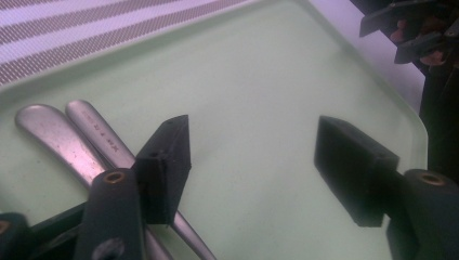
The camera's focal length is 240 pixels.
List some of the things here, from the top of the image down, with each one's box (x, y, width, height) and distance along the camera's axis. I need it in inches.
striped woven placemat: [0, 0, 257, 88], 5.4 in
green tray: [0, 1, 427, 259], 8.1 in
silver metal utensil: [65, 100, 152, 160], 5.0 in
silver metal utensil: [15, 105, 158, 155], 4.5 in

